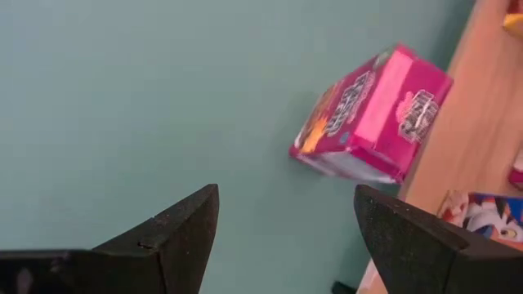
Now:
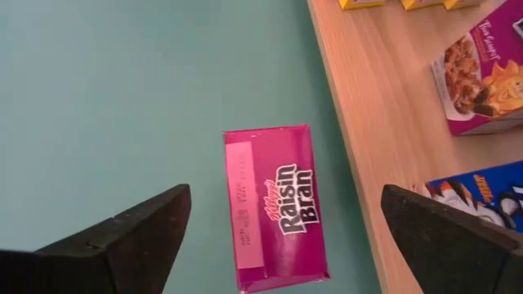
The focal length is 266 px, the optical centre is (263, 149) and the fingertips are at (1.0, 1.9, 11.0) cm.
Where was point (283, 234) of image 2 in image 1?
[397, 135]
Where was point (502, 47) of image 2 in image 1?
out of view
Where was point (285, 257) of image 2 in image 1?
[391, 147]
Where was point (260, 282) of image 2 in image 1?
[367, 149]
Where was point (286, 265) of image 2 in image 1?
[388, 152]
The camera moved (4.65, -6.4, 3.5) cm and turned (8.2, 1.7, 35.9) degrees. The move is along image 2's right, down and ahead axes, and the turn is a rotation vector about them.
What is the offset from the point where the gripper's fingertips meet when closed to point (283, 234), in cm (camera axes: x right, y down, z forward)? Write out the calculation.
Match in image 1: (397, 135)
Lens distortion: small
Corrected for the turn = (397, 135) rotated by (-8.2, -1.7, -35.9) degrees = (364, 99)
Disparity in y = 99 - 234 = -135 px
Pixels from centre = 99 - 149 = -50 px
Depth = (focal length × move down - pixels from centre × move ahead) / disparity = (266 × (-6.4) - (-50) × 3.5) / (-135) = (-1702.4 - (-175)) / (-135) = -1527.4 / (-135) = 11.3 cm
Right of the camera = (x - centre x) × depth / focal length = (283 - 263) × 11.3 / 266 = 0.8 cm
Down from the camera = (y - centre y) × depth / focal length = (234 - 149) × 11.3 / 266 = 3.6 cm
From the fingertips = (right, down, depth) - fingertips = (0.8, 3.6, 11.3) - (1.0, 1.9, 11.0) = (-0.2, 1.7, 0.3) cm
Between the fingers? maybe
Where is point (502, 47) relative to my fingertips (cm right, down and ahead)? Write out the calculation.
Match in image 1: out of view, so can't triangulate
Depth by eye ≈ 17.6 cm
Right of the camera ≈ 16.0 cm
Down from the camera ≈ -6.9 cm
From the fingertips = (right, down, depth) - fingertips = (16.0, -6.9, 17.6) - (1.0, 1.9, 11.0) = (15.0, -8.8, 6.6) cm
Between the fingers? no
